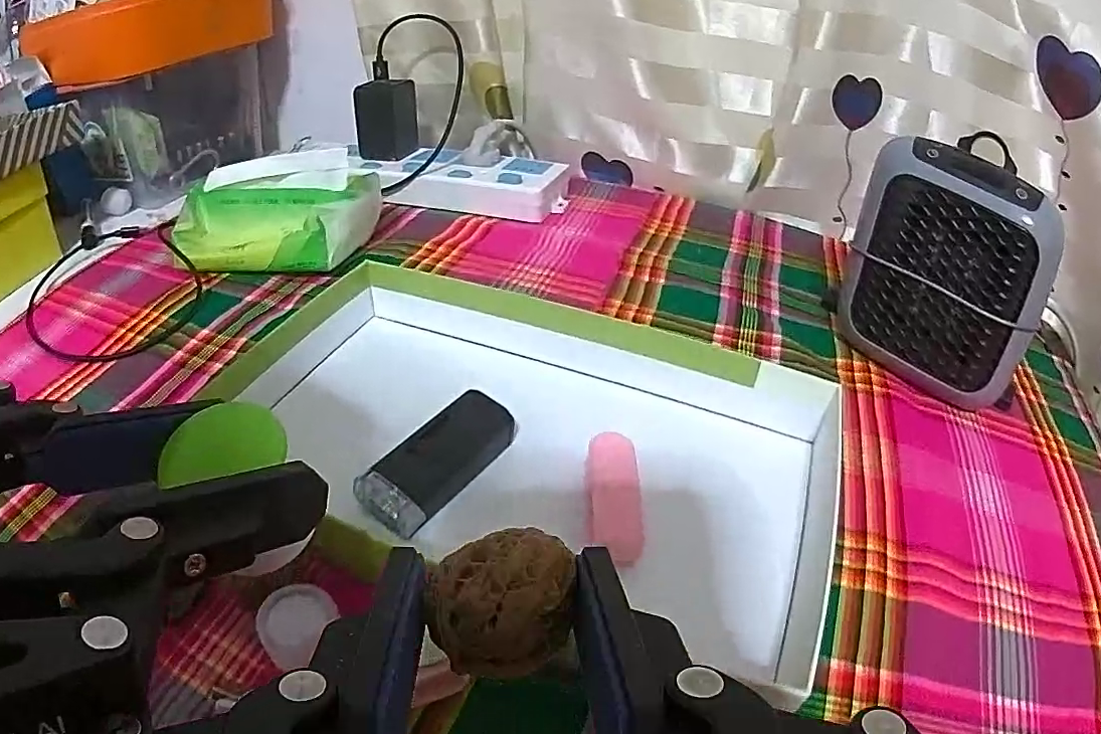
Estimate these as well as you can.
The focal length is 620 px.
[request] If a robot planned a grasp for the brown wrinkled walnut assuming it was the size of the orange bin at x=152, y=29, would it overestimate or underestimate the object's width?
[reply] overestimate
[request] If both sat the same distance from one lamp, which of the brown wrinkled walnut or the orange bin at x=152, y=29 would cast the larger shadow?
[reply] the orange bin
